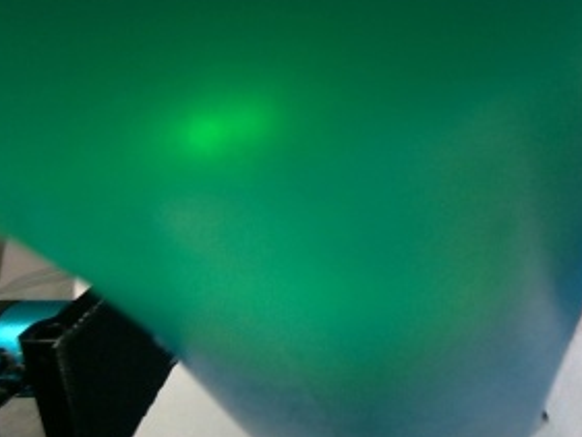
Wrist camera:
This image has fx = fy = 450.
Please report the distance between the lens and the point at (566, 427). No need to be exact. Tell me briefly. Estimated at 126 mm.
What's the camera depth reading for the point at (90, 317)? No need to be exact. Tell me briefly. 69 mm or so.
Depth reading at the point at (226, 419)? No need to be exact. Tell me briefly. Looks like 160 mm.
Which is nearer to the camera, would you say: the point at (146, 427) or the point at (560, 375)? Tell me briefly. It's the point at (560, 375).
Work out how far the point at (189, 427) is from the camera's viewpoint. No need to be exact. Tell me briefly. 162 mm from the camera.
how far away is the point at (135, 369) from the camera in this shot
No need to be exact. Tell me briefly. Its depth is about 81 mm.
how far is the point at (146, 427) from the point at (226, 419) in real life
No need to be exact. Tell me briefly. Approximately 30 mm.
